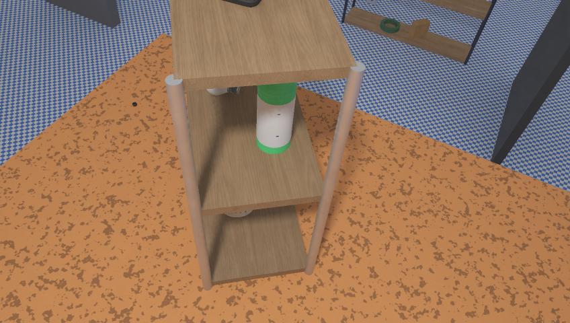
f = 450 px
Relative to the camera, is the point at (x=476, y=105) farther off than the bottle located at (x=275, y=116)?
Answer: yes
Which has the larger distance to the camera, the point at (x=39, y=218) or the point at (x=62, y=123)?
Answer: point at (x=62, y=123)
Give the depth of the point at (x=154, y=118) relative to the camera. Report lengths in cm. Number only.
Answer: 103.3
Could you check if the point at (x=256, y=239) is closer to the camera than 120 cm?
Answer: yes
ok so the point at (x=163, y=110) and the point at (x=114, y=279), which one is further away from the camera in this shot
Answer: point at (x=163, y=110)
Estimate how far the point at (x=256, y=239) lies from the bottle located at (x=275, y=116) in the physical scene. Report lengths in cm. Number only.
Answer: 30.8
